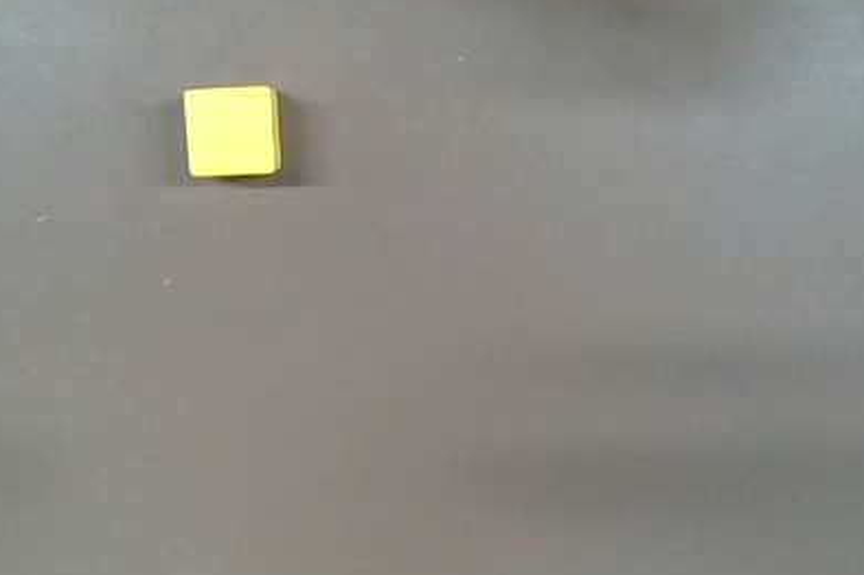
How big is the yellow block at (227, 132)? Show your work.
Physical size ≈ 5.7 cm
Endpoints: (184, 135), (282, 129)
Size in the image = √((282 − 184)² + (135 − 129)²) = 98 px
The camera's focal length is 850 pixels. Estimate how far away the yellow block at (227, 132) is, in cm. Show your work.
Distance from the camera = focal length × physical size / size in the image = 850 × 5.7 / 98 = 49.4 cm
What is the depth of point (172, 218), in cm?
54.6
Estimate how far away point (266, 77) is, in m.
0.526
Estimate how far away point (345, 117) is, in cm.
53.1
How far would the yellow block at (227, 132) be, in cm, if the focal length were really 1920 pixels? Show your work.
Distance from the camera = focal length × physical size / size in the image = 1920 × 5.7 / 98 = 111.7 cm
